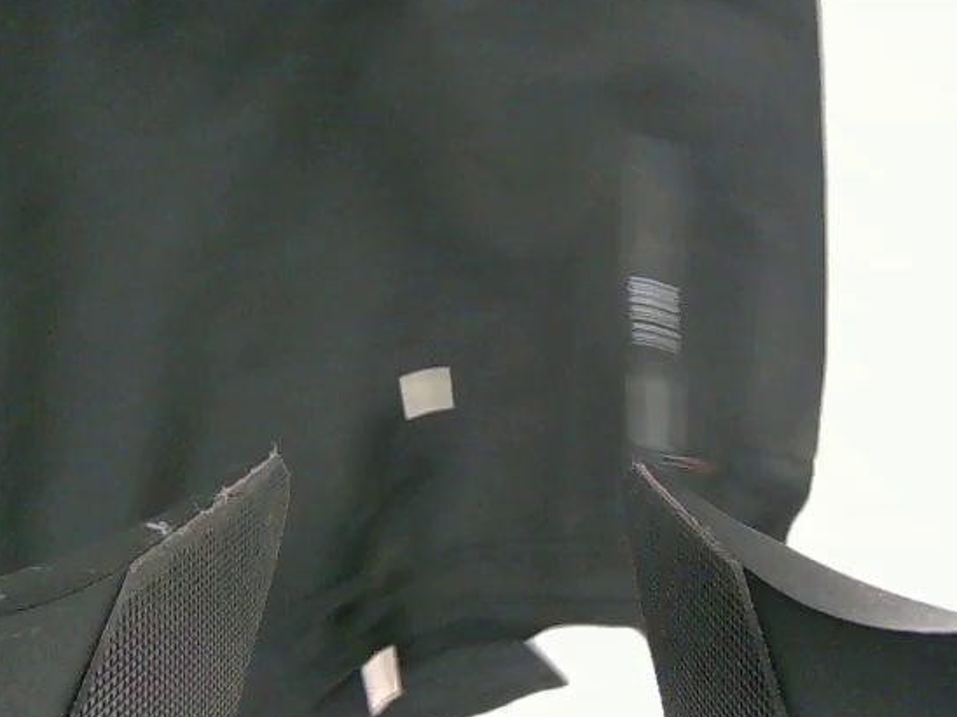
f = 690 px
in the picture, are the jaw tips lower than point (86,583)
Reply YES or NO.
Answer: NO
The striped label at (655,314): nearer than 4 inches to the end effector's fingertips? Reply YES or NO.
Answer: NO
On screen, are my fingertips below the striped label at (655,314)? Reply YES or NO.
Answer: YES
